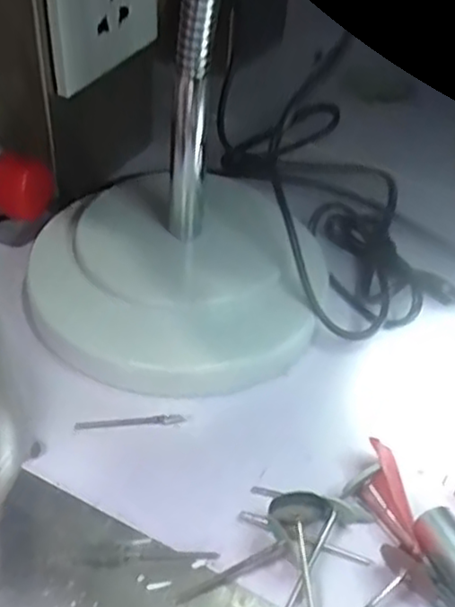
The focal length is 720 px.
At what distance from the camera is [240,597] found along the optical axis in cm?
24.3

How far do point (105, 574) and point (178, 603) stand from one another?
28 millimetres

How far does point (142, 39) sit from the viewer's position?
1.360ft

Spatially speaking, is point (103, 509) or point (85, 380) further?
point (85, 380)

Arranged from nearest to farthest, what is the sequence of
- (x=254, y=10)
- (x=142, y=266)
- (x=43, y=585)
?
(x=43, y=585)
(x=142, y=266)
(x=254, y=10)

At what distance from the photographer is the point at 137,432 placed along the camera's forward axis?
0.970 feet

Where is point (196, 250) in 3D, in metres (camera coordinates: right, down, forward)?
(-0.015, -0.025, 0.356)

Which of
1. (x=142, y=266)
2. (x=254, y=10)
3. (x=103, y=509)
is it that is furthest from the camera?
(x=254, y=10)

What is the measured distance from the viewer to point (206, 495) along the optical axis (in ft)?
0.905

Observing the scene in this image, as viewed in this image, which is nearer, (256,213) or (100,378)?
(100,378)

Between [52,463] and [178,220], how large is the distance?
13.5 cm

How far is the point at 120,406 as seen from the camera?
302mm

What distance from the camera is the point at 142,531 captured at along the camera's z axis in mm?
261

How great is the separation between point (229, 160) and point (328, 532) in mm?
233

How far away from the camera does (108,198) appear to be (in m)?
0.373

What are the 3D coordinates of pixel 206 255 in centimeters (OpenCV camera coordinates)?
(-1.0, -2.3, 35.5)

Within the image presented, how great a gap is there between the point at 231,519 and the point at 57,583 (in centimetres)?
6.9

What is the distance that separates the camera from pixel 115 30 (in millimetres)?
388

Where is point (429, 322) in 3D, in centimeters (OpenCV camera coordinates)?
(9.8, 1.0, 35.8)

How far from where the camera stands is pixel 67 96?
0.372 metres

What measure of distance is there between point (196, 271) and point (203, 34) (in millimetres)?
103

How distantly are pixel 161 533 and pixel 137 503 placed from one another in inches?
0.65

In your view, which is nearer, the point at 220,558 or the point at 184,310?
the point at 220,558
